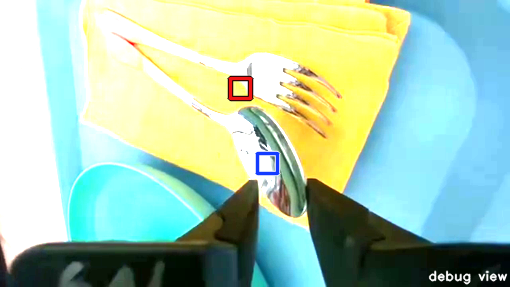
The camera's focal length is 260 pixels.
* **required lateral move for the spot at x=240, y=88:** left
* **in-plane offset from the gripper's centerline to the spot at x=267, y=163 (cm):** left by 0.6; up by 1.0
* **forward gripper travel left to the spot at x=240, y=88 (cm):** 5.1
